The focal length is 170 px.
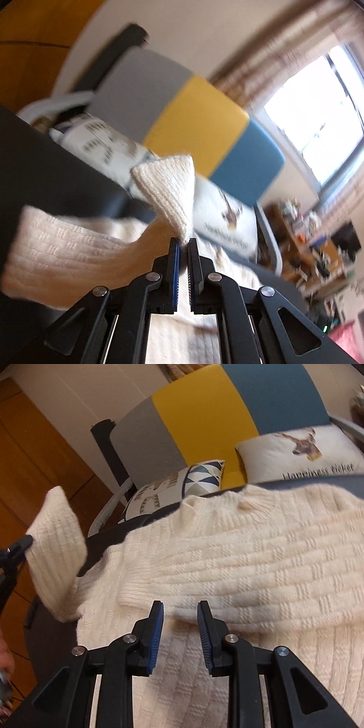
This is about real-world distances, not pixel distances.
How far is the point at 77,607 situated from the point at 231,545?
0.29 m

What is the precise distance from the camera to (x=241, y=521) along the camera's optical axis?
0.22m

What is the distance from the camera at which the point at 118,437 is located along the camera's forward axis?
829 mm

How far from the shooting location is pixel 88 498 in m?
1.25

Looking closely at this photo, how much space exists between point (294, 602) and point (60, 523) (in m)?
0.31

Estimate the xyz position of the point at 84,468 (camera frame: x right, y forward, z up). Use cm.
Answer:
(-84.2, 123.6, 69.7)

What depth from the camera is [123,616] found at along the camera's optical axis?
0.712ft

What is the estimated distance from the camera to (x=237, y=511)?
0.23 meters

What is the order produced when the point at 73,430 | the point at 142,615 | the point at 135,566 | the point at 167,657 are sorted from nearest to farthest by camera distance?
1. the point at 167,657
2. the point at 142,615
3. the point at 135,566
4. the point at 73,430

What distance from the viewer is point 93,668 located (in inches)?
2.27

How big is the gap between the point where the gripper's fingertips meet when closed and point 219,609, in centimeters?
4.7

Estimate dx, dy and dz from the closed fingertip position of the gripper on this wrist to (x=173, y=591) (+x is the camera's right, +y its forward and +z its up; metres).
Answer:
(-0.009, 0.070, -0.006)

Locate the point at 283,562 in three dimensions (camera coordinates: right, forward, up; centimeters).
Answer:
(9.8, 14.7, -1.4)

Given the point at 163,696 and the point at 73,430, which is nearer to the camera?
the point at 163,696

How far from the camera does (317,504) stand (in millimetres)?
170

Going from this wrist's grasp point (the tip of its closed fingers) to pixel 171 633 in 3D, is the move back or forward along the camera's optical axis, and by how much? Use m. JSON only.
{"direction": "forward", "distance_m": 0.044}

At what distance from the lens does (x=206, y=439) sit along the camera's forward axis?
2.237ft

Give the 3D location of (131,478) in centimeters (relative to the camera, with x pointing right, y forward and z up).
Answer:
(-30.3, 97.2, 41.9)

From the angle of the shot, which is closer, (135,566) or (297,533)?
(297,533)

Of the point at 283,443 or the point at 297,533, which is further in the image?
the point at 283,443

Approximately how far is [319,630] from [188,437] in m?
0.84

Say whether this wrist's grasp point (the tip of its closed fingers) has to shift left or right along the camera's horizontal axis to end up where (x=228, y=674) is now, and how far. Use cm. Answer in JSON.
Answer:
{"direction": "right", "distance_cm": 2.2}

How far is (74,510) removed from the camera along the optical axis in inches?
44.56

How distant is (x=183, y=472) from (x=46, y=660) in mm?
854

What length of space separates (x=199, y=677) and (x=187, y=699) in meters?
0.03

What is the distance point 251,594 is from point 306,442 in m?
0.59

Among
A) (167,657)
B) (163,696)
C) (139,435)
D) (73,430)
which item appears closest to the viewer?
(163,696)
